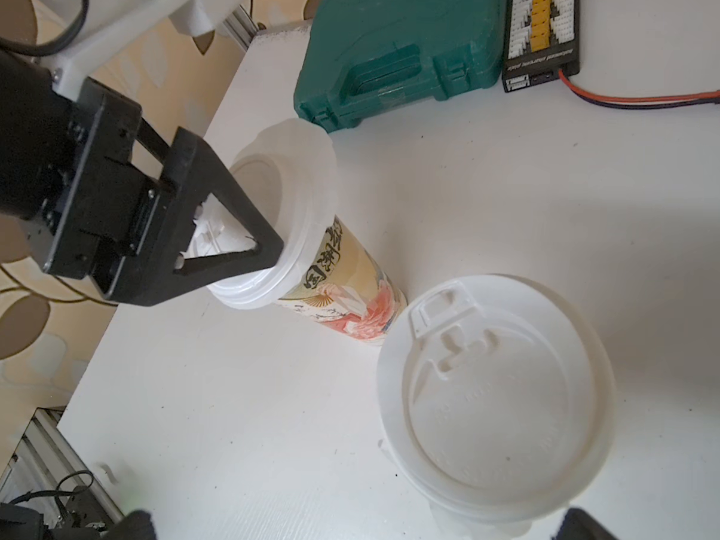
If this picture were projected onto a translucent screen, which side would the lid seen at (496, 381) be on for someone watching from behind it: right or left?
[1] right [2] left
2
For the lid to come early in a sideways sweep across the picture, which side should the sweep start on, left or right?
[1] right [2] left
1
